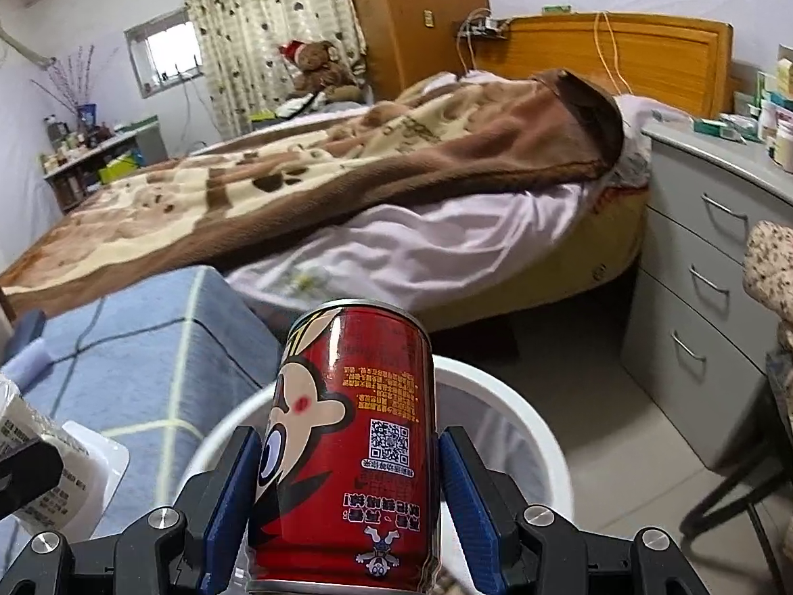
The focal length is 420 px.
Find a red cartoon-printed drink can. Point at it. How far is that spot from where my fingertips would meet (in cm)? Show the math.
Where the fingertips would meet: pixel (347, 449), depth: about 12.9 cm
Red cartoon-printed drink can: pixel (345, 516), depth: about 8.3 cm
Ahead = object depth - fingertip depth = 8.3 - 12.9 = -4.6 cm
Right of the fingertips: about -0.1 cm
Down from the fingertips: about 0.2 cm
Distance = sqrt(ahead^2 + right^2 + down^2) = sqrt((-4.6)^2 + (-0.1)^2 + 0.2^2) = 4.6 cm
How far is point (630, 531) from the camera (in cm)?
55.2
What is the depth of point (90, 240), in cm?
97.7
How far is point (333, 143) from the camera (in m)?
1.042
